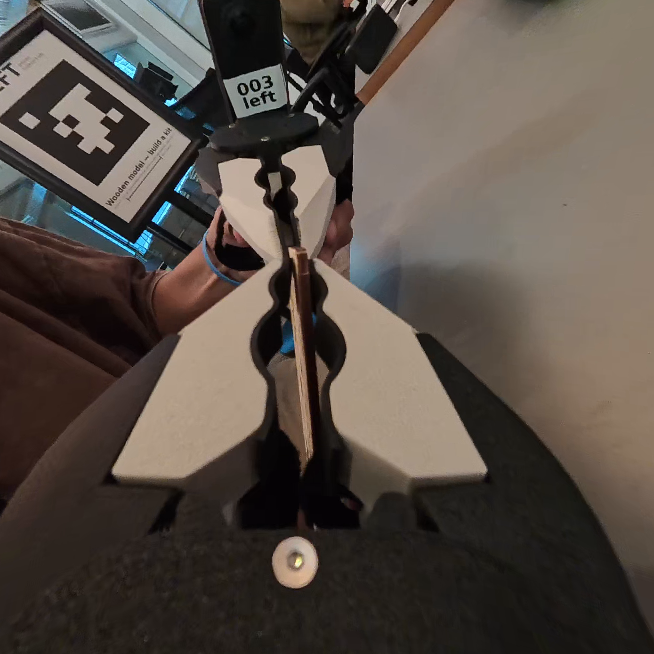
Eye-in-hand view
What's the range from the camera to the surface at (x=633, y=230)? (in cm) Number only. 15.8
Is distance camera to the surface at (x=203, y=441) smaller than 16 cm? Yep.
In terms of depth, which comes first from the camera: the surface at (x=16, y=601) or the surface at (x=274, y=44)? surface at (x=16, y=601)
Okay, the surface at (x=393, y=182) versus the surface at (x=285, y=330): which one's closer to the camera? surface at (x=285, y=330)
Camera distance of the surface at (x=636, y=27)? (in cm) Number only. 21.6
